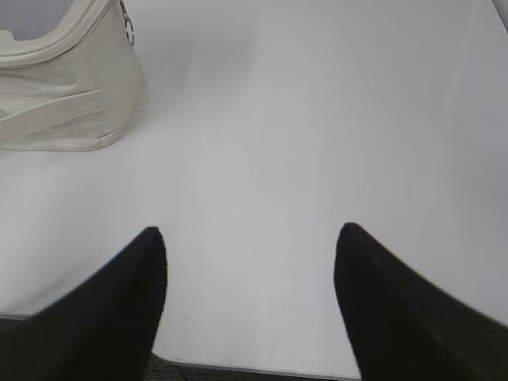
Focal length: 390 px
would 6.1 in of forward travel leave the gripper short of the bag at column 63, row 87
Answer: yes
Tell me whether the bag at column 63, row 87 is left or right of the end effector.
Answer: Confirmed: left.
